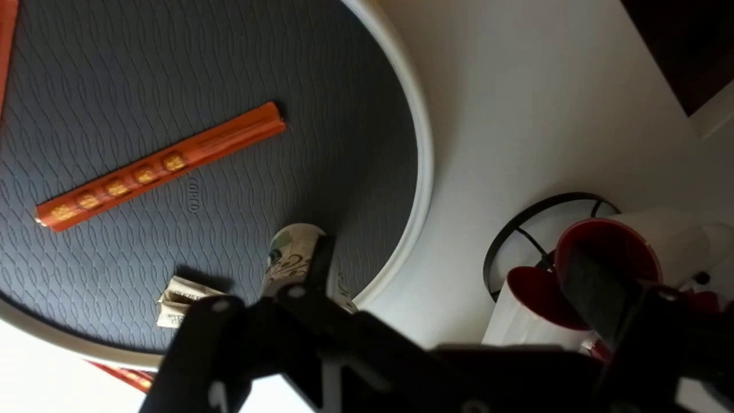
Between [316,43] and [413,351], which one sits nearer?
[413,351]

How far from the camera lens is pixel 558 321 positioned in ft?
1.208

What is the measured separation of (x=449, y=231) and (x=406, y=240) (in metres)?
0.060

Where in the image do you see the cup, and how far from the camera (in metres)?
(289, 257), 0.377 metres

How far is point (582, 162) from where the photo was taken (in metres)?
0.468

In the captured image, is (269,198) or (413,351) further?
(269,198)

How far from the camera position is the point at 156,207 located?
1.254 feet

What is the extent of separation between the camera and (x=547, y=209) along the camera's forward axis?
0.487 metres

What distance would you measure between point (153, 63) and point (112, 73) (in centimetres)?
3.1

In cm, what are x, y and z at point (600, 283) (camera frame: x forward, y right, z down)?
(13.4, 7.3, 2.4)

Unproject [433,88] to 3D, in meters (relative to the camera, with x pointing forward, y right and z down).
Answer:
(0.392, 0.059, -0.111)

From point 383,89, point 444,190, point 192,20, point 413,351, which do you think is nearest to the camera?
point 413,351

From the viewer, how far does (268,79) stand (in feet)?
1.127

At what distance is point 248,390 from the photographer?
11.8cm

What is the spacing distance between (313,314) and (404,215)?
34.0 centimetres

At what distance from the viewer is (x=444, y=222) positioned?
0.474 metres

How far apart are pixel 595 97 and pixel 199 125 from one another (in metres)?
0.383

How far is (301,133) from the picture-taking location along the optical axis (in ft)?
1.223
